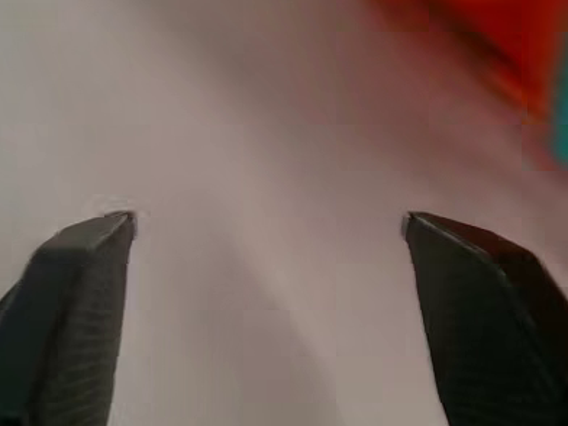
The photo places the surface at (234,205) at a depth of 0.15 m.
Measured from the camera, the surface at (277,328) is 0.13 m away.
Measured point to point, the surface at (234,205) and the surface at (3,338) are 0.10 m apart.
